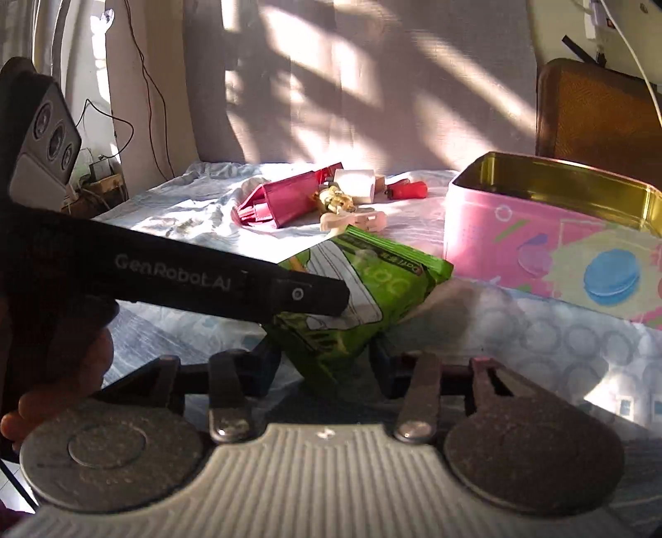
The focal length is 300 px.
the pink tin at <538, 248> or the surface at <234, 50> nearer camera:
the pink tin at <538, 248>
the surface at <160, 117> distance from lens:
0.698 m
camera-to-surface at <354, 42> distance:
0.439 m
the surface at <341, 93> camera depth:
0.504 m
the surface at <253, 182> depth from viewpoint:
0.530 m
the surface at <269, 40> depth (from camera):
0.495 m
